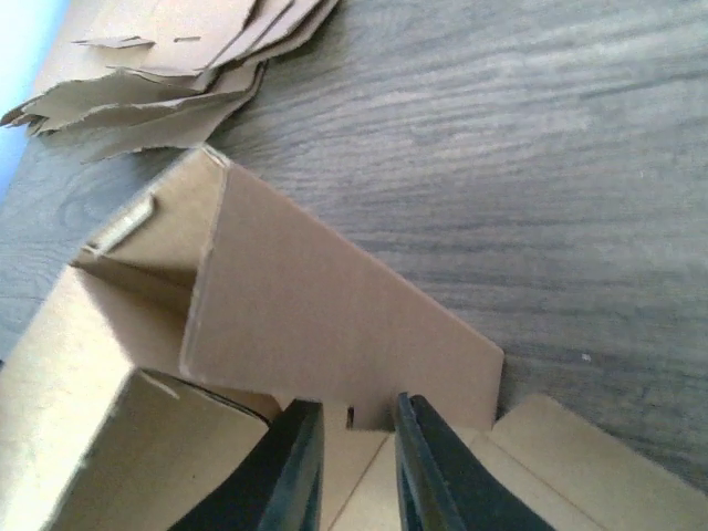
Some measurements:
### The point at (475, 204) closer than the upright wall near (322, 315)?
No.

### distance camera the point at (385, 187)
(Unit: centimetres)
21.0 centimetres.

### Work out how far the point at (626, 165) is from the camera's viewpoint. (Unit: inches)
5.9 inches.

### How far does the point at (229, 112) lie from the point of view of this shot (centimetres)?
28.7 centimetres.

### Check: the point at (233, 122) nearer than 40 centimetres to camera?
Yes.

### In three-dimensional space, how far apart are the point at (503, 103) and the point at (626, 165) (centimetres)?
5.9 centimetres.

